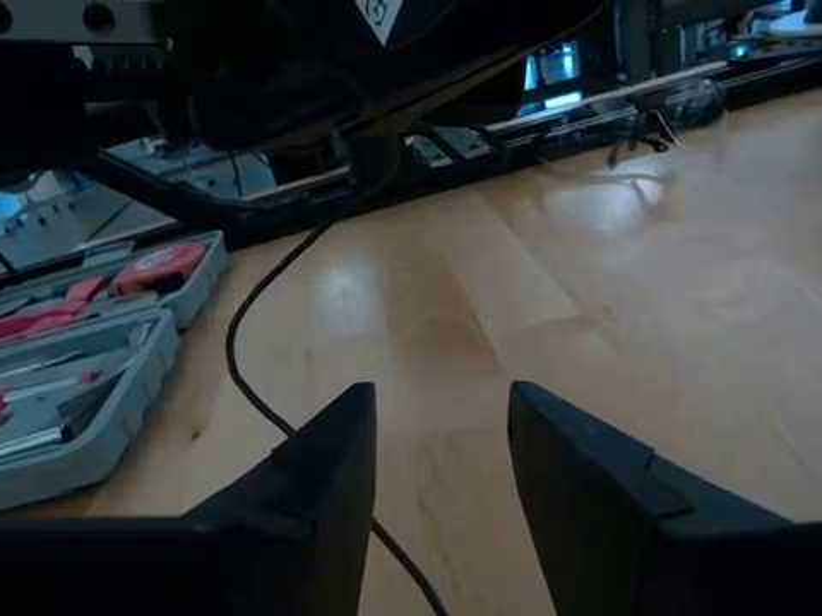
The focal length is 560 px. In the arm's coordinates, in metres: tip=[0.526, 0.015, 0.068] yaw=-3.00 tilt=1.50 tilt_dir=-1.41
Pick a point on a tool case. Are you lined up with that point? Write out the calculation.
Tool case: pixel (0, 428)
Spot straight below the gripper: below the image
Gap right in the image ≈ -0.205 m
Gap up in the image ≈ 0.114 m
Image right, in the arm's axes = (cos(yaw), sin(yaw)) = (cos(-3.00), sin(-3.00)) = (-0.990, -0.141)
Image up, in the arm's axes = (-sin(yaw), cos(yaw)) = (0.141, -0.990)
Move = gap right × image right + gap up × image up = -0.205 × (-0.990, -0.141) + 0.114 × (0.141, -0.990) = (0.219, -0.084) m
New position = tip + move = (0.526, 0.015) + (0.219, -0.084) = (0.745, -0.069) m
Length of the move = √(0.219² + (-0.084)²) = 0.235 m
Lined up (within 0.02 m)? 0.235 ≥ 0.02, so no
